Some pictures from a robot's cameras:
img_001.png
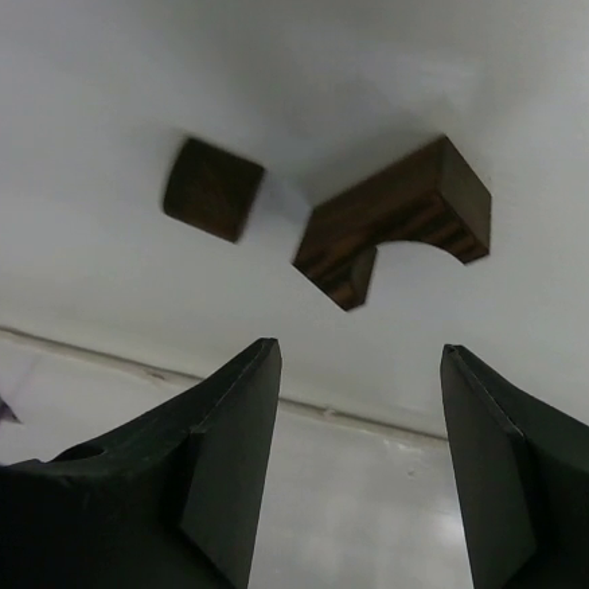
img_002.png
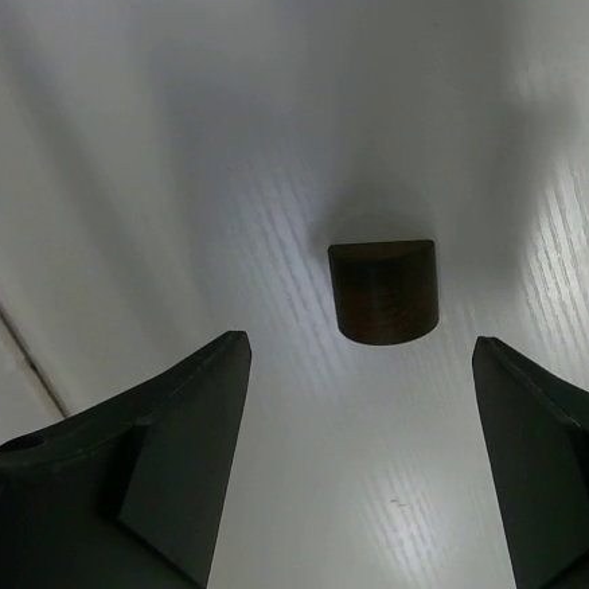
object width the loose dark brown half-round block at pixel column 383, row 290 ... 34 mm
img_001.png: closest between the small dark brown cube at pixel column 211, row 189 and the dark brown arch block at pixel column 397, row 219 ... The dark brown arch block
